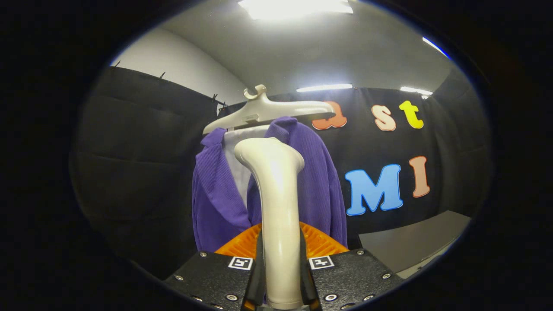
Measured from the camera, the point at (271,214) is 110 millimetres away.
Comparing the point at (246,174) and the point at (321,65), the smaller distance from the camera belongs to the point at (246,174).
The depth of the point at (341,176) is 759 millimetres.
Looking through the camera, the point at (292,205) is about 117 millimetres away.
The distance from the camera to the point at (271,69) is 2004 millimetres.
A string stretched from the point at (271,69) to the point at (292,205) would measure 2691 millimetres.
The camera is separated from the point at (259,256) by 75 millimetres.
